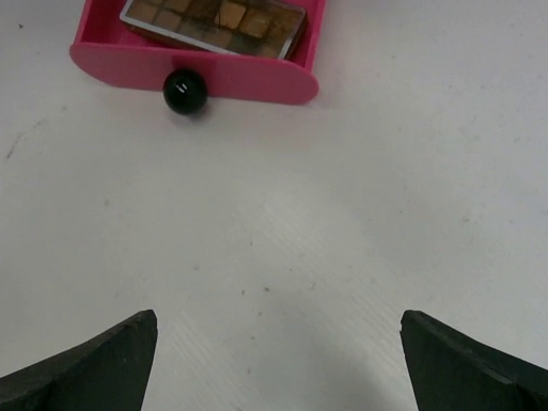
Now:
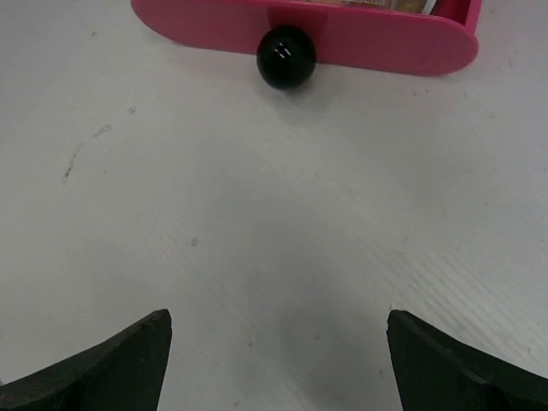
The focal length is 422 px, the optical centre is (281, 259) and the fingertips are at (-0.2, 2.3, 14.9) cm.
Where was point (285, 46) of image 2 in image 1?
[183, 83]
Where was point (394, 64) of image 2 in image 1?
[265, 96]
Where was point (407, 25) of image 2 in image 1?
[269, 67]
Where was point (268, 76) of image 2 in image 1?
[173, 105]
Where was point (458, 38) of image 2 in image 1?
[305, 78]
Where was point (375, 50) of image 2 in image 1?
[248, 85]
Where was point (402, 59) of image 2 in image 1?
[268, 91]
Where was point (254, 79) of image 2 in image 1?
[163, 109]
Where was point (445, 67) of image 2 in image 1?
[301, 99]
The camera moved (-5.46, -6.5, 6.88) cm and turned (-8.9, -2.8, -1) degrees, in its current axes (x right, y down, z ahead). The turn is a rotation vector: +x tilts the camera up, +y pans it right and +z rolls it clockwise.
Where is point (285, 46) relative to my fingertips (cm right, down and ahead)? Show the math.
Same point in image 1: (183, 83)
Lens distortion: small
With the camera's turn undone = (183, 83) rotated by (8.9, 2.8, 1) degrees = (201, 1)
Disparity in x = 201 - 285 = -84 px
Pixels from centre = 201 - 281 = -80 px
Depth = (focal length * move right - pixels from centre * move ahead) / disparity = (422 * (-5.46) - (-80) * 6.88) / (-84) = (-2304.12 - (-550.4)) / (-84) = -1753.72 / (-84) = 20.9 cm
Right of the camera = (x - centre x) * depth / focal length = (285 - 281) * 20.9 / 422 = 0.2 cm
Down from the camera = (y - centre y) * depth / focal length = (46 - 259) * 20.9 / 422 = -10.5 cm
From the fingertips = (right, down, depth) - fingertips = (0.2, -10.5, 20.9) - (-0.2, 2.3, 14.9) = (0.4, -12.8, 6.0) cm
Between the fingers? no
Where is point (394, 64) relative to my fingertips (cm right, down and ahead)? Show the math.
Same point in image 1: (265, 96)
Lens distortion: small
With the camera's turn undone = (265, 96) rotated by (8.9, 2.8, 1) degrees = (289, 15)
Disparity in x = 289 - 394 = -105 px
Pixels from centre = 289 - 281 = 8 px
Depth = (focal length * move right - pixels from centre * move ahead) / disparity = (422 * (-5.46) - 8 * 6.88) / (-105) = (-2304.12 - 55.04) / (-105) = -2359.16 / (-105) = 22.5 cm
Right of the camera = (x - centre x) * depth / focal length = (394 - 281) * 22.5 / 422 = 6.0 cm
Down from the camera = (y - centre y) * depth / focal length = (64 - 259) * 22.5 / 422 = -10.4 cm
From the fingertips = (right, down, depth) - fingertips = (6.0, -10.4, 22.5) - (-0.2, 2.3, 14.9) = (6.2, -12.7, 7.6) cm
Between the fingers? no
